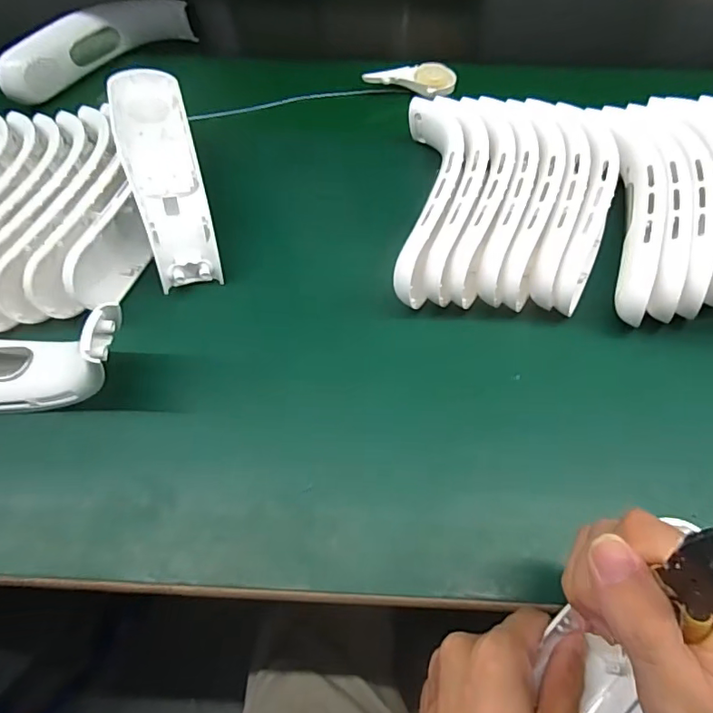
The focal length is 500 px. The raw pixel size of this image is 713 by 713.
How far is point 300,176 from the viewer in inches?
17.71

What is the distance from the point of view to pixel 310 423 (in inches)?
13.40

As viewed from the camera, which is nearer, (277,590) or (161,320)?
(277,590)

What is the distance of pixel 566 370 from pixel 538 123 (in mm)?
204

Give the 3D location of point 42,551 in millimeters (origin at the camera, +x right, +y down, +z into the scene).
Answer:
(-176, 109, 313)

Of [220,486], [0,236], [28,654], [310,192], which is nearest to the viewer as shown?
[220,486]

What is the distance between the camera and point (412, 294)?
0.338m

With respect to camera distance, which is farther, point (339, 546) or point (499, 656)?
point (339, 546)

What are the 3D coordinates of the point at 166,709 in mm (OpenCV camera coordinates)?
(-305, 576, 903)

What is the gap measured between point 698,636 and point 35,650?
0.621m

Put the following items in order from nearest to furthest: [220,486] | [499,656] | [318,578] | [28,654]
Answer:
[499,656] < [318,578] < [220,486] < [28,654]

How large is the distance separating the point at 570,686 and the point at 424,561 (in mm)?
90

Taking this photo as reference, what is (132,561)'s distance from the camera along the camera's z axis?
30.5 centimetres

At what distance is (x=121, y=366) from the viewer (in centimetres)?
35.2

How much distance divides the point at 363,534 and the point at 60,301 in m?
0.261

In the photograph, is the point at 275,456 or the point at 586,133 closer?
the point at 275,456

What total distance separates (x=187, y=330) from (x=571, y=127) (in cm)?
33.8

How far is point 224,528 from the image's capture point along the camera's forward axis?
308mm

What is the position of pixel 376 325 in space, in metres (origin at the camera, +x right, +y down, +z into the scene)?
(0.017, -0.024, 0.371)

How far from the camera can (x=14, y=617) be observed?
1.785 feet

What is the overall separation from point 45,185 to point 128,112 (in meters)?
0.085

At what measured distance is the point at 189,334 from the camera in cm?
37.2

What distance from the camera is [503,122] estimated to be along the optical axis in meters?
0.388
